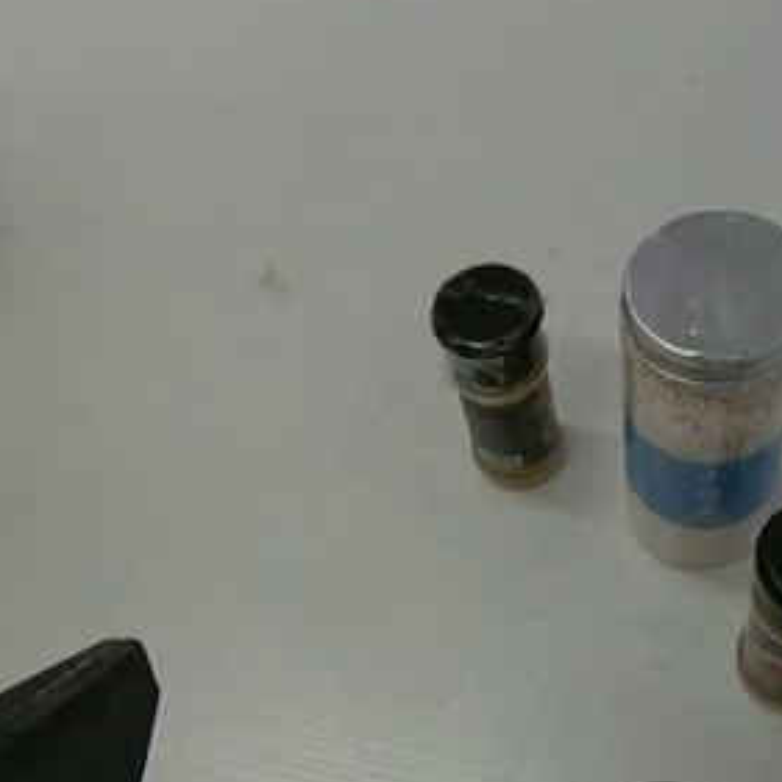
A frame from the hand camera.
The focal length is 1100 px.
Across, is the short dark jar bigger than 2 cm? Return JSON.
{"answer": true}
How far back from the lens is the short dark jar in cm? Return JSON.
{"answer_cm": 39.3}
